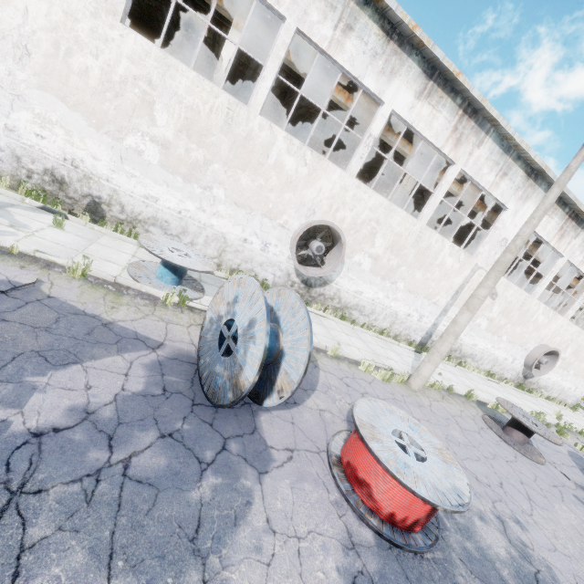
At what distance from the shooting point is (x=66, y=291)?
549cm

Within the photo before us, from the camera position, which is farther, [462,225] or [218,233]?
[462,225]

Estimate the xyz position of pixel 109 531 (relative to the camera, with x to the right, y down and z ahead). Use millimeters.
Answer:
(-1672, 2189, 2668)

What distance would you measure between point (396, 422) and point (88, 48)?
459 inches

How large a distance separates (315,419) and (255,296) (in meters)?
2.95

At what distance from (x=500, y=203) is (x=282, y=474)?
598 inches

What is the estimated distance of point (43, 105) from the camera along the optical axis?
7926mm

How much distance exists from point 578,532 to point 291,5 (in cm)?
1547

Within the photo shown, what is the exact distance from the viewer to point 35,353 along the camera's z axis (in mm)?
3963

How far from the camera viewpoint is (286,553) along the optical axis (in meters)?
3.24

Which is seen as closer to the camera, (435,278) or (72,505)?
(72,505)

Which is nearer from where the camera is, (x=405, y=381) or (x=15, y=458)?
(x=15, y=458)

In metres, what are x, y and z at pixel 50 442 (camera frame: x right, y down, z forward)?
(-2.55, 1.59, 3.09)

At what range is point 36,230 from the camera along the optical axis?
7.04 meters

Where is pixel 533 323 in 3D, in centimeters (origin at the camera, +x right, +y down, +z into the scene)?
(1462, 191, 1769)

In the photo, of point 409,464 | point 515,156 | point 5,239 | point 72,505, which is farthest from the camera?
point 515,156

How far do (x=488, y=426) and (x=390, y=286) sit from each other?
6442 millimetres

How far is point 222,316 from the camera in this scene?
16.4ft

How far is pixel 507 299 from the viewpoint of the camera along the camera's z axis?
16203mm

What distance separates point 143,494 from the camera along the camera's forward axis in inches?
121

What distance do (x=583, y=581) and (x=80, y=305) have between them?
10377mm

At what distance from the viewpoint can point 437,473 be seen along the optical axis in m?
4.46

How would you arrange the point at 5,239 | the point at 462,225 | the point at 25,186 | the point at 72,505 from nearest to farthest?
the point at 72,505 < the point at 5,239 < the point at 25,186 < the point at 462,225
